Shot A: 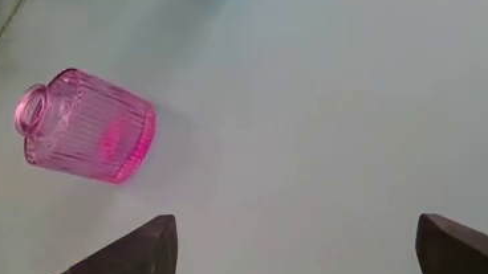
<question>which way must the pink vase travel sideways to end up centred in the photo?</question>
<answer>right</answer>
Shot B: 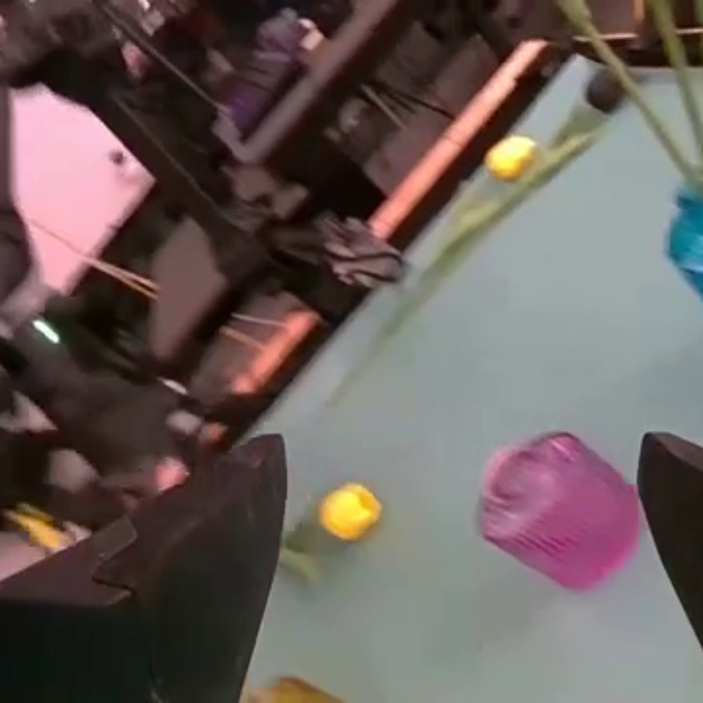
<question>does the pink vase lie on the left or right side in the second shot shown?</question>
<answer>right</answer>
